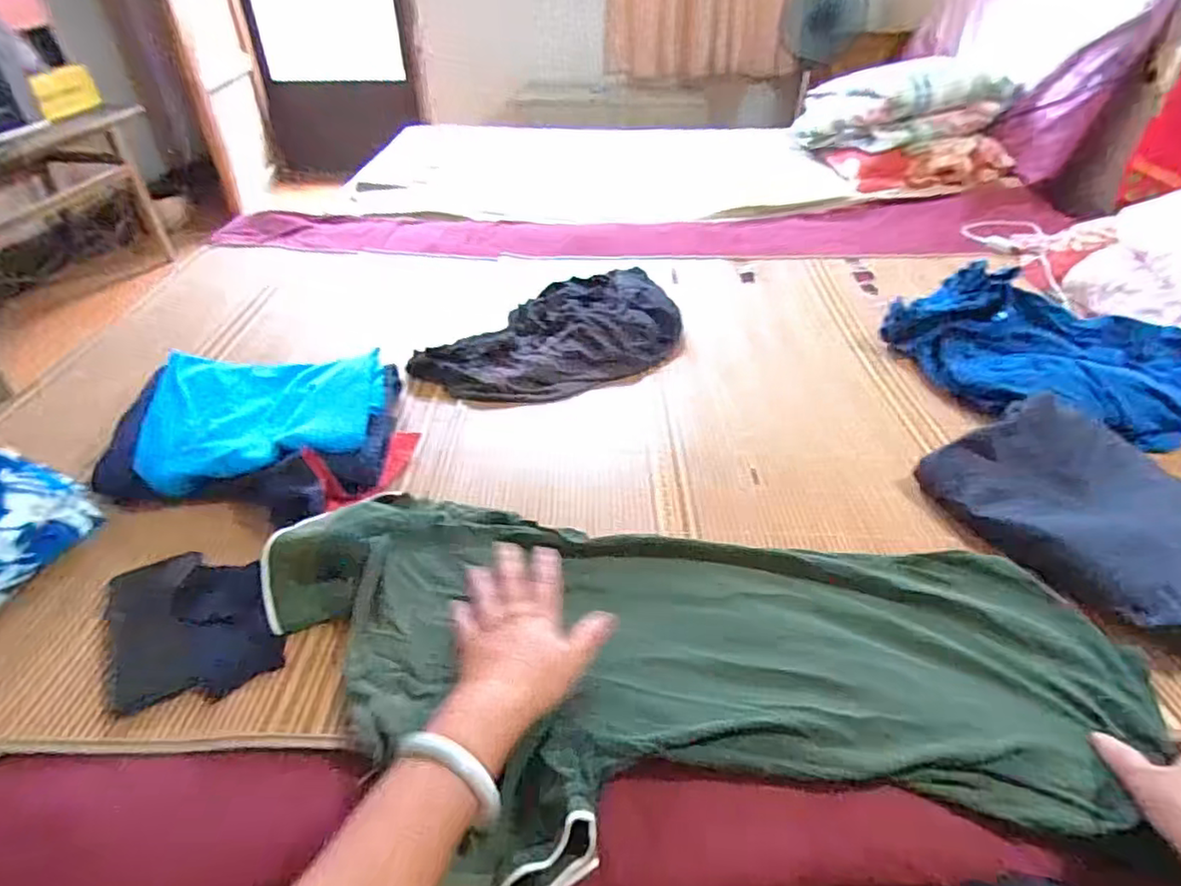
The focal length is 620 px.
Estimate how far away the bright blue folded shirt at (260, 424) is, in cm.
76.2
